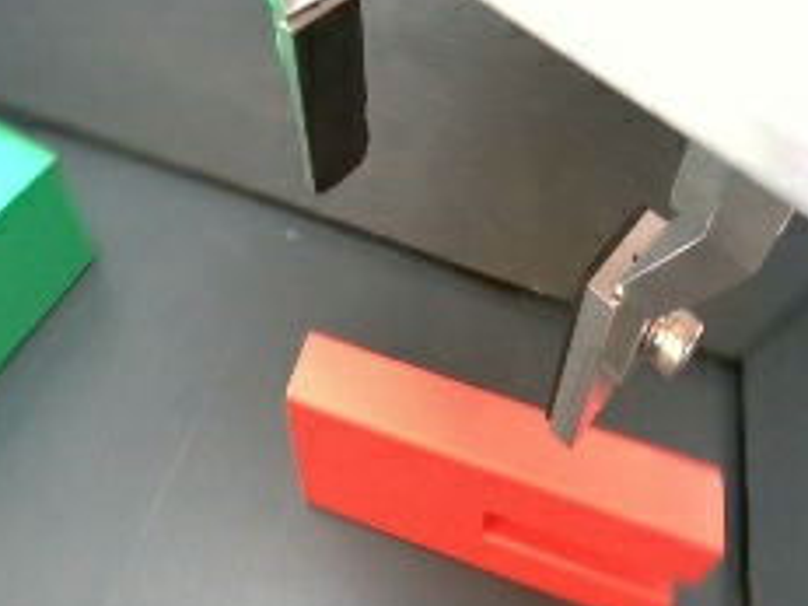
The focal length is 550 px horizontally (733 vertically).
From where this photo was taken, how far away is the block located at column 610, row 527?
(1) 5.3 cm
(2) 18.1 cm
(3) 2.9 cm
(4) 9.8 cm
2
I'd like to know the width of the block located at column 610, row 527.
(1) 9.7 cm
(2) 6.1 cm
2
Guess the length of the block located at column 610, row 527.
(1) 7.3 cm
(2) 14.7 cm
2
